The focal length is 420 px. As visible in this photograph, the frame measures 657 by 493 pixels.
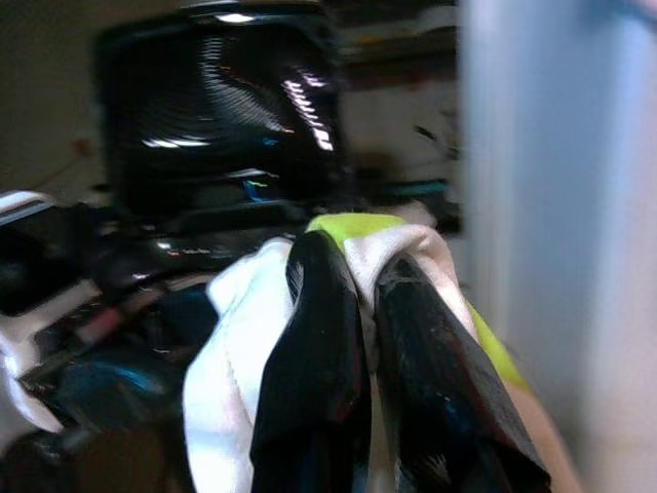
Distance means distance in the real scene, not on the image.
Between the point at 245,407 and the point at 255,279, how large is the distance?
0.113 feet

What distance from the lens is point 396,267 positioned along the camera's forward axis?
0.082 metres

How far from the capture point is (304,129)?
0.706 metres

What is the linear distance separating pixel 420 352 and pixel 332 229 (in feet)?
0.142

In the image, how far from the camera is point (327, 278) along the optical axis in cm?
7.6

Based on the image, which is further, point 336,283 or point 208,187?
point 208,187

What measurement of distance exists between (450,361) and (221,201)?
2.503 ft

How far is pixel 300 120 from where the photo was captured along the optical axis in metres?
0.699

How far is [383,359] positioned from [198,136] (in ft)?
2.381

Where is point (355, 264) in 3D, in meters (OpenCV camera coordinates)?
(0.005, 0.005, 0.084)

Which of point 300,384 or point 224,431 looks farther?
point 224,431

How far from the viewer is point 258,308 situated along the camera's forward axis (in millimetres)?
98

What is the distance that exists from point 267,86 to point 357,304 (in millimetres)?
674

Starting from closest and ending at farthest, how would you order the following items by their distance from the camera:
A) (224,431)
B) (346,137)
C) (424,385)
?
(424,385) → (224,431) → (346,137)

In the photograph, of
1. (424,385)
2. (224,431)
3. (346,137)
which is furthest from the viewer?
(346,137)

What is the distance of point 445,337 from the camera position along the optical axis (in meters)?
0.064

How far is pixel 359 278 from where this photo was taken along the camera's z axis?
81 mm

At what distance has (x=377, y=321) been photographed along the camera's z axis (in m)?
0.074

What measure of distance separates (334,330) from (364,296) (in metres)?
0.016

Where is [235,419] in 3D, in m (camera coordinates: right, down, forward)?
(-0.020, 0.038, 0.090)

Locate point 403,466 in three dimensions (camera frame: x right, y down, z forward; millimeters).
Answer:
(12, 34, 64)

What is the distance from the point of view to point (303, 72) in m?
0.674
